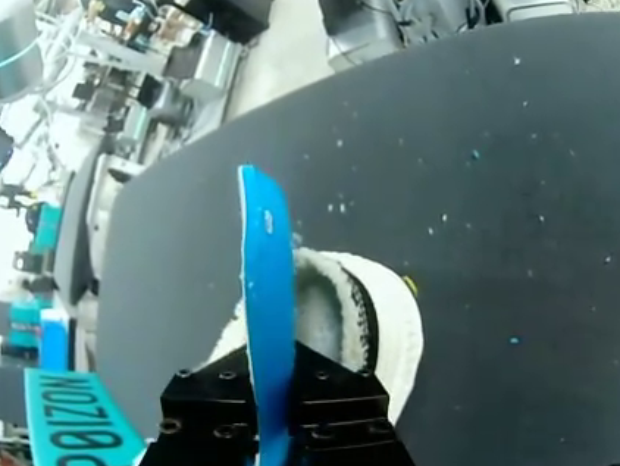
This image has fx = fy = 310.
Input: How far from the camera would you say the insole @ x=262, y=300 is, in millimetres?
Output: 91 millimetres
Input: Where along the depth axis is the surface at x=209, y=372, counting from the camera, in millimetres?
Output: 90 millimetres
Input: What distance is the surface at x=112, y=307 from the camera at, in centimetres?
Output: 43.7 centimetres
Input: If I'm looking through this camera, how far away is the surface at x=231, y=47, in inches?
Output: 70.1 inches
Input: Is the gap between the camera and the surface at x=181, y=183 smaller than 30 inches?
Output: yes
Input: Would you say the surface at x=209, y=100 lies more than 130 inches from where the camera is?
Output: no
